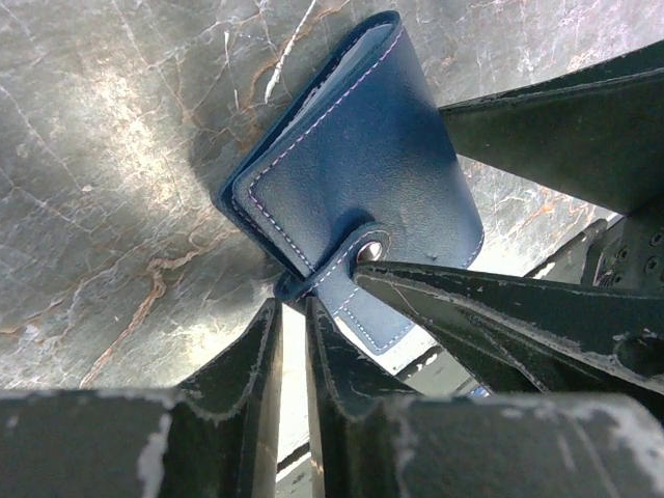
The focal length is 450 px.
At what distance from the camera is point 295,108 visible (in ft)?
0.43

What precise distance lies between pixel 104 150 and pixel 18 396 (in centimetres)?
8.5

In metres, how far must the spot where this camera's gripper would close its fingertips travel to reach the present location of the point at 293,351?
0.03

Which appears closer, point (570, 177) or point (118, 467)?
point (118, 467)

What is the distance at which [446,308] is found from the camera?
123mm

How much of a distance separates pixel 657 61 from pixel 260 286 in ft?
0.42

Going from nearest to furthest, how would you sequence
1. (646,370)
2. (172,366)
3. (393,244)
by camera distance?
(646,370) < (172,366) < (393,244)

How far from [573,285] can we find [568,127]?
0.213 feet

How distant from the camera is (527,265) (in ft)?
0.95

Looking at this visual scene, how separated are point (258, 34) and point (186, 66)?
0.075 ft

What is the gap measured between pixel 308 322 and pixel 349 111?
60 mm

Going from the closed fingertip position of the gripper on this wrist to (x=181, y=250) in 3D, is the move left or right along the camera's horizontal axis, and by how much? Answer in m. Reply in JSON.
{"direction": "left", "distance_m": 0.030}

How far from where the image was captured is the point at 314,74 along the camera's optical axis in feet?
0.44

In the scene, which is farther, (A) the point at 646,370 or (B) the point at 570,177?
(B) the point at 570,177

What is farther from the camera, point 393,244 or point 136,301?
point 393,244

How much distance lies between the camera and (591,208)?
1.064 ft

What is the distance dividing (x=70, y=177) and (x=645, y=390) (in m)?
0.14

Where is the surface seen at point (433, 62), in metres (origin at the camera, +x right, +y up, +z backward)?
(0.037, 0.069, -0.168)

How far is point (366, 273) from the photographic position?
137 millimetres

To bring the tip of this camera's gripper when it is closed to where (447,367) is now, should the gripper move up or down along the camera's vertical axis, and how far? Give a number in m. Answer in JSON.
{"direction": "down", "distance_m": 0.049}

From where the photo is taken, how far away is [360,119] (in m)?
0.13

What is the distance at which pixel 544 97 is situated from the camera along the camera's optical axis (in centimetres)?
14.0

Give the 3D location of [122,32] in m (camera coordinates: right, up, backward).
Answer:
(-0.047, 0.049, -0.098)

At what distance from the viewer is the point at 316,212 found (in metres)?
0.13

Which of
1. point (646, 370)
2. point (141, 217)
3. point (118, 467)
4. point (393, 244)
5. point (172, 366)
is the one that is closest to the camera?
point (118, 467)

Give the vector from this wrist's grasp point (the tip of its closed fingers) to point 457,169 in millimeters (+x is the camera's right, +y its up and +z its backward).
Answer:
(59, 48, -19)

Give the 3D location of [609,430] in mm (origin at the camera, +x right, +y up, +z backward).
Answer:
(20, -13, -34)
